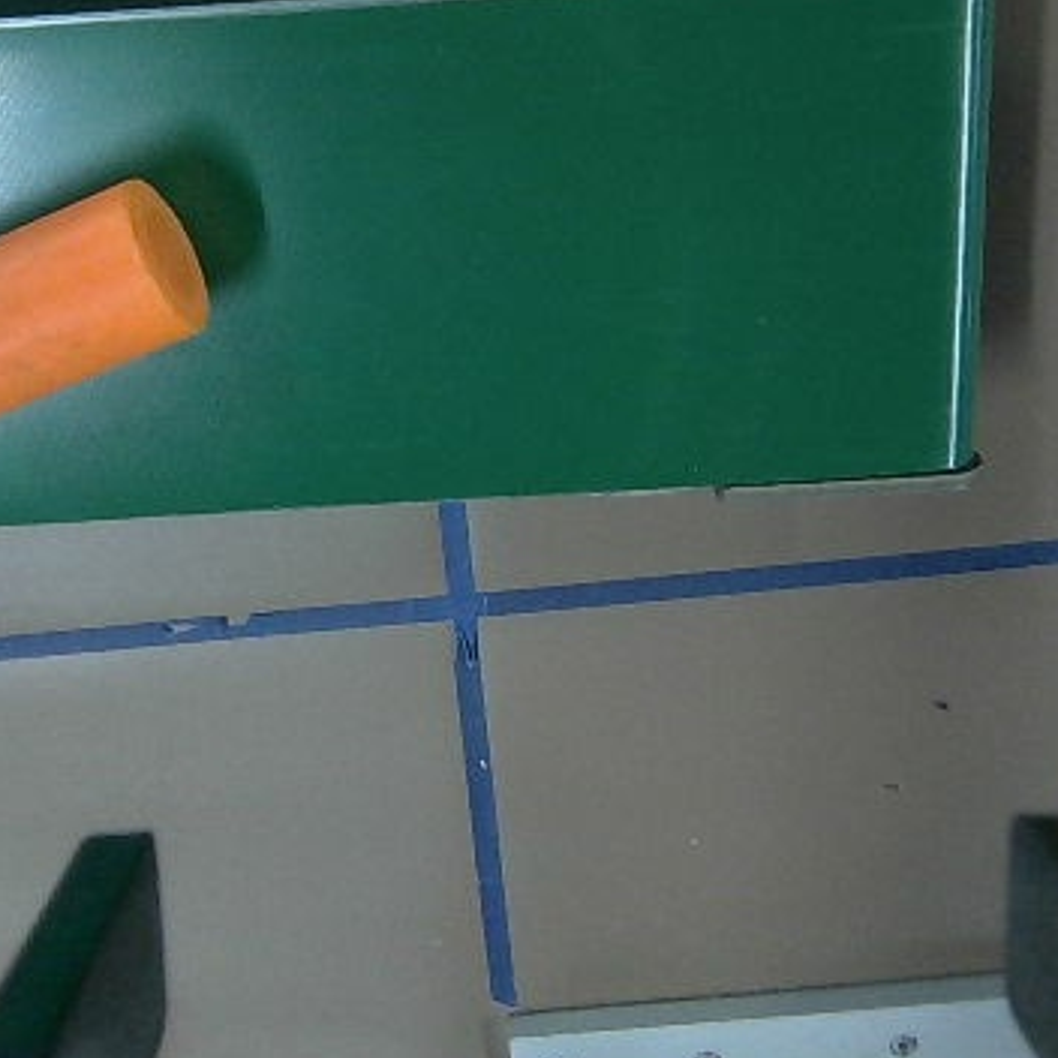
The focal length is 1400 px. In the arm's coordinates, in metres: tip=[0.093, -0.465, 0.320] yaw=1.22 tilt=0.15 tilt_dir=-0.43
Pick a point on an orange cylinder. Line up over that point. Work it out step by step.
Orange cylinder: pixel (94, 284)
Going straight down, the gripper lands at: (523, 324)
Gap right in the image ≈ -0.116 m
Gap up in the image ≈ 0.020 m
Image right, in the arm's axes = (cos(yaw), sin(yaw)) = (cos(1.22), sin(1.22)) = (0.344, 0.939)
Image up, in the arm's axes = (-sin(yaw), cos(yaw)) = (-0.939, 0.344)
Move = gap right × image right + gap up × image up = -0.116 × (0.344, 0.939) + 0.020 × (-0.939, 0.344) = (-0.059, -0.102) m
Target = tip + move = (0.093, -0.465) + (-0.059, -0.102) = (0.034, -0.567) m
Distance to move = √((-0.059)² + (-0.102)²) = 0.118 m
Lined up before the move (within 0.02 m)? 0.118 ≥ 0.02, so no
